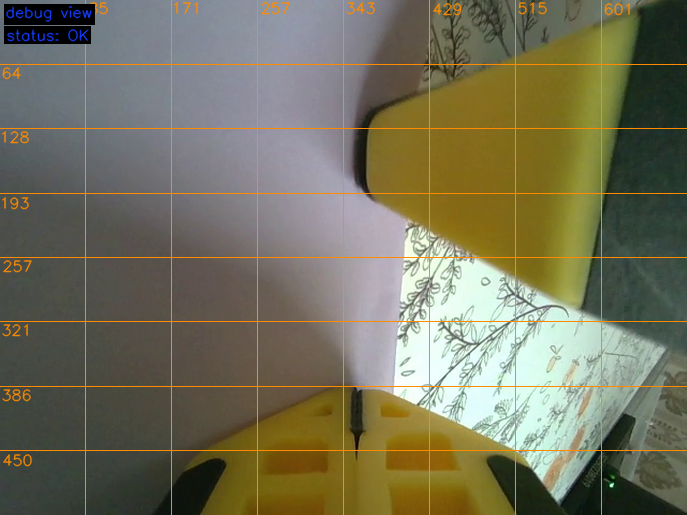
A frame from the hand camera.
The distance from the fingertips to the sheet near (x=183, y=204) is 0.06 m.
